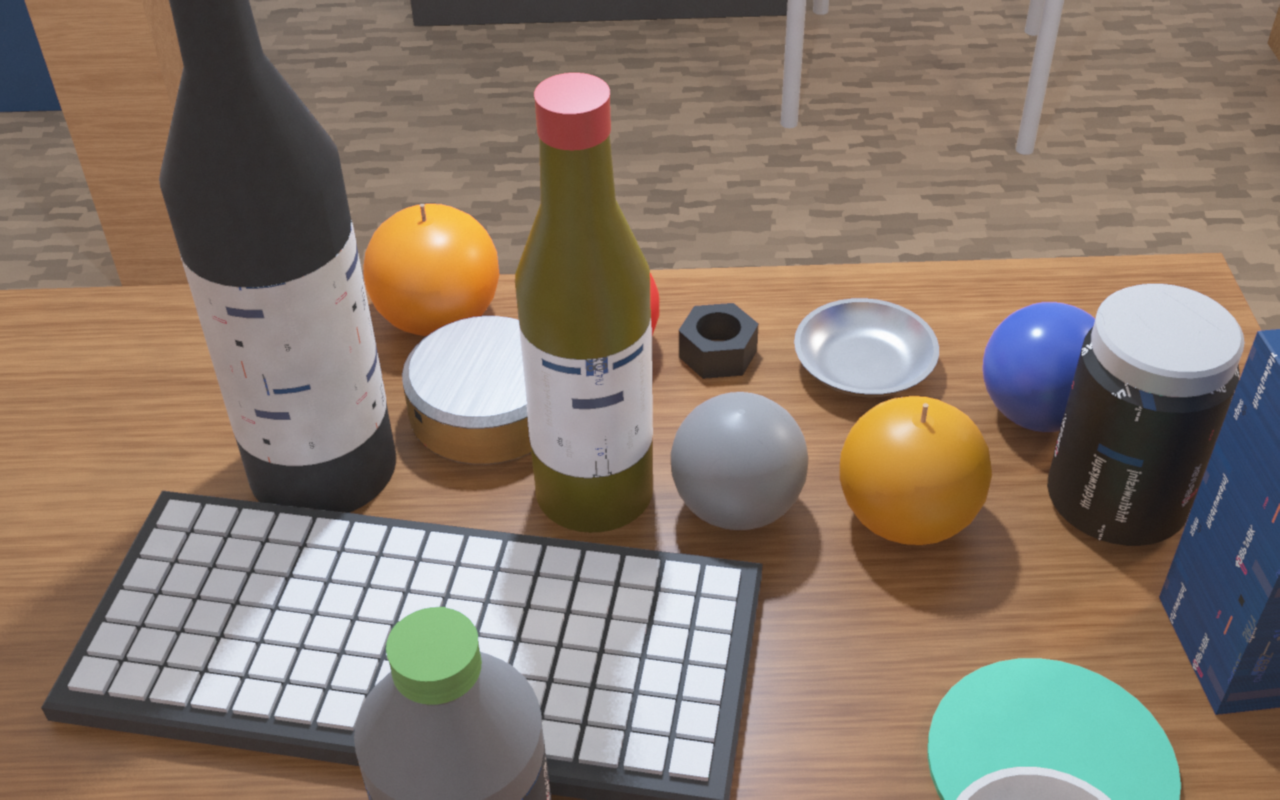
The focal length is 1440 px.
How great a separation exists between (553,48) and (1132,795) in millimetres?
2147

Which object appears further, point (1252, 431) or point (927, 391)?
point (927, 391)

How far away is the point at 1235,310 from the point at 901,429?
27.7 centimetres

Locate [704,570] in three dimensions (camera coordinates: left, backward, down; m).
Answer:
(-0.030, -0.675, 0.080)

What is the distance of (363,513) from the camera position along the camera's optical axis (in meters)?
0.72

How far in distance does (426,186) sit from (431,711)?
1863 mm

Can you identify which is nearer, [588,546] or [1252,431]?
[1252,431]

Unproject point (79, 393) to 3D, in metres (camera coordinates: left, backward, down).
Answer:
(0.307, -0.790, -0.004)

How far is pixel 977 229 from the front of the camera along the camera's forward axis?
216.2cm

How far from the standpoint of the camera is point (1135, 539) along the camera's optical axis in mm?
689

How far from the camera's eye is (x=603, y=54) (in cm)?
254.5

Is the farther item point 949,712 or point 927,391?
point 927,391

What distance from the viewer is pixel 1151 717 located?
0.62m

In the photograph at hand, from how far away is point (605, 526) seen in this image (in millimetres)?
709

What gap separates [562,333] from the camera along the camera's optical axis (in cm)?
62.3

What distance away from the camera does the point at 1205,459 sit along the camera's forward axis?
2.176 feet

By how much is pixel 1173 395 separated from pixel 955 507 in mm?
107

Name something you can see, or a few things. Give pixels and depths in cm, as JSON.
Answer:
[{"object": "jar", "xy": [1144, 413], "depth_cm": 63.5}]
